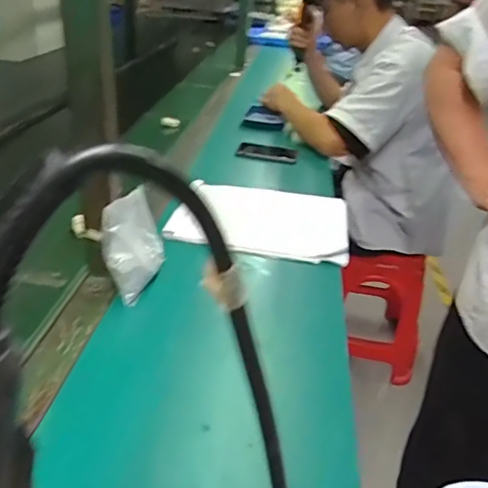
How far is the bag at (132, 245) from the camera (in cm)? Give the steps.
Endpoints: (103, 208), (135, 302)
Physical size ≈ 13.4 cm
Apparent size = sqrt((135 - 103)^2 + (302 - 208)^2) = 99 px
Focal length ≈ 500 px
Distance = focal length * physical size / apparent size = 500 * 13.4 / 99 = 67.7 cm
